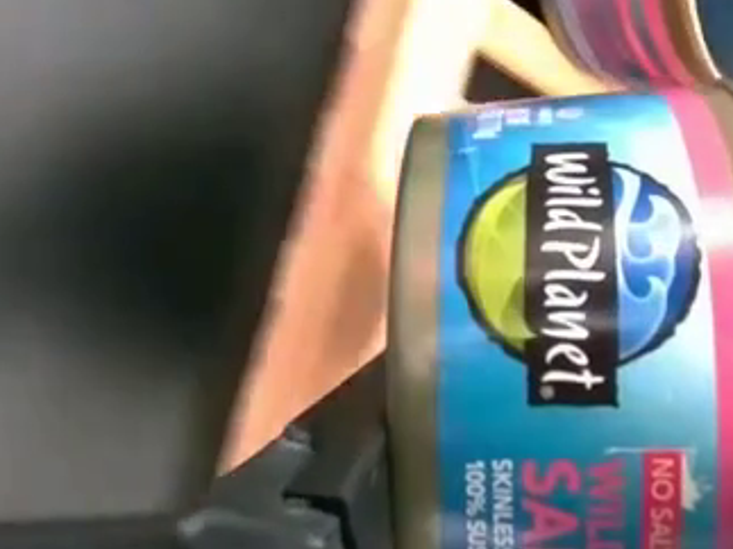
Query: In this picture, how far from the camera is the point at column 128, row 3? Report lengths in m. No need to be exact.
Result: 0.13
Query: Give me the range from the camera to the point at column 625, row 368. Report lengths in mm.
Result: 71
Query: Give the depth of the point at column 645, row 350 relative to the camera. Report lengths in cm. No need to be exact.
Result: 7
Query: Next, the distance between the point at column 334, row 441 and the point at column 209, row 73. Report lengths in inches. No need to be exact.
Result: 3
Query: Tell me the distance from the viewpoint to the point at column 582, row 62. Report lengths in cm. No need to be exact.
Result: 18
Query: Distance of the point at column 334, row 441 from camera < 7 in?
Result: Yes
